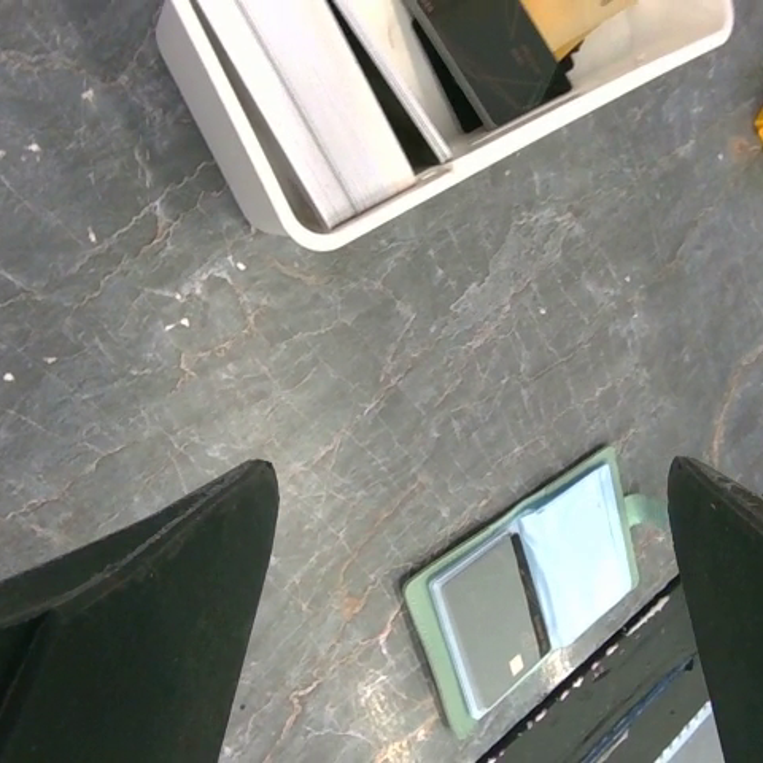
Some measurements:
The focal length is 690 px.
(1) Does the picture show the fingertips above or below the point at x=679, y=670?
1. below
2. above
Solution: 2. above
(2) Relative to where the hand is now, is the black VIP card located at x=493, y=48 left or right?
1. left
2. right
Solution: 2. right
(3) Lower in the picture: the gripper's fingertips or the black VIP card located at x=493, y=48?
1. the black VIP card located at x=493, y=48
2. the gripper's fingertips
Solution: 2. the gripper's fingertips
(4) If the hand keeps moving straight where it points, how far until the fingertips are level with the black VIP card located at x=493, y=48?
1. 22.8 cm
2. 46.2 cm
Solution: 1. 22.8 cm
